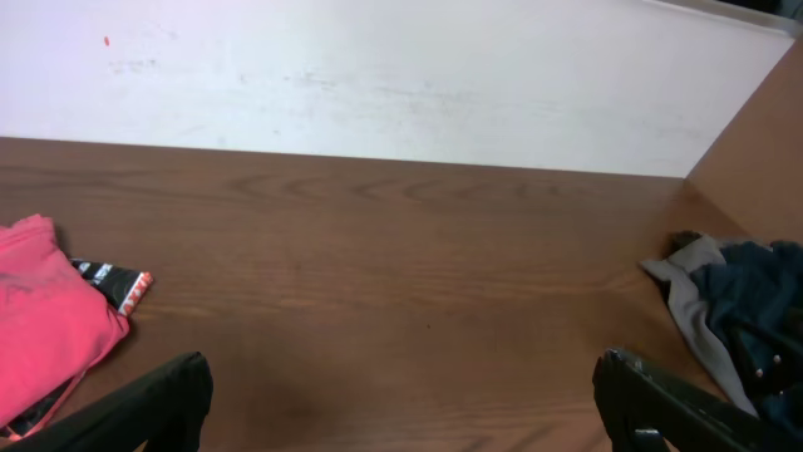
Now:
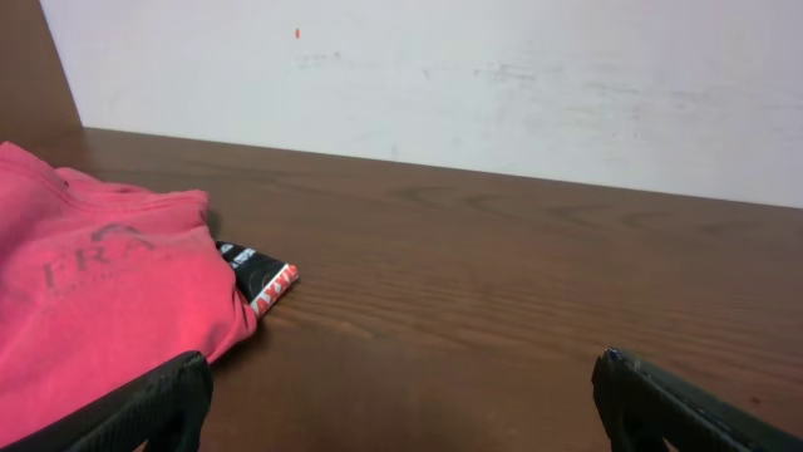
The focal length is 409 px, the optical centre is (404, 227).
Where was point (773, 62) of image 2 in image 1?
[495, 76]
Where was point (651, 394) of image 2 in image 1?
on the gripper
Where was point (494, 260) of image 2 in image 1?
[306, 240]
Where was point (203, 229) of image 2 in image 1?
[59, 254]
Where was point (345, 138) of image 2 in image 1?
[173, 132]
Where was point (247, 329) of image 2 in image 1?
[123, 332]
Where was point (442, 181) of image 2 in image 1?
[267, 167]
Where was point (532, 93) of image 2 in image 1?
[333, 95]
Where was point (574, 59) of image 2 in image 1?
[362, 70]
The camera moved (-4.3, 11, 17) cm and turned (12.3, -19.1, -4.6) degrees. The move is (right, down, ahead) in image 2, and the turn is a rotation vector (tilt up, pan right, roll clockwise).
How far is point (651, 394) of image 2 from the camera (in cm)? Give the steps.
In image 1: it moves with the camera, so can't triangulate
Estimated depth ≈ 7.5 cm
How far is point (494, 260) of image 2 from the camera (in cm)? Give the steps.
In image 1: (306, 240)
Lens distortion: small
Without the rotation = (306, 240) rotated by (-12.3, 19.1, 4.6) degrees = (440, 327)
Shift in y = 327 − 260 = 67 px
Pixels from centre = 327 − 227 = 100 px
Depth = (focal length × move down − pixels from centre × move ahead) ÷ shift = (409 × 11 − 100 × 17) ÷ 67 = (4499 − 1700) ÷ 67 = 2799 ÷ 67 = 41.8 cm
